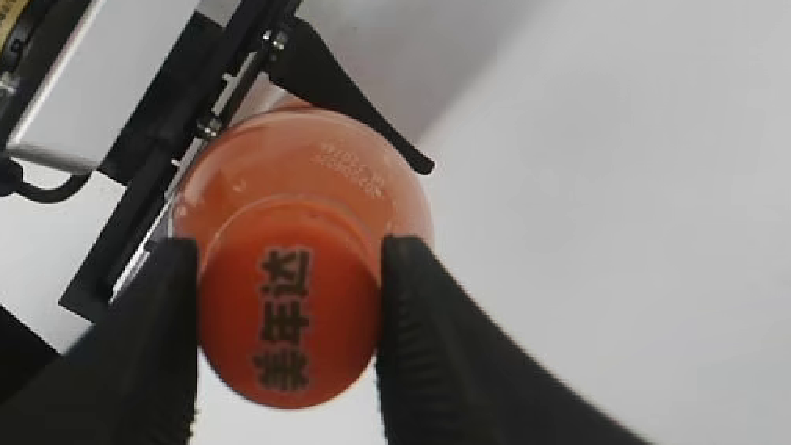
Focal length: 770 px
Q: How far is it from the fingertips to the orange cap? Roughly is fine.
A: 12 mm
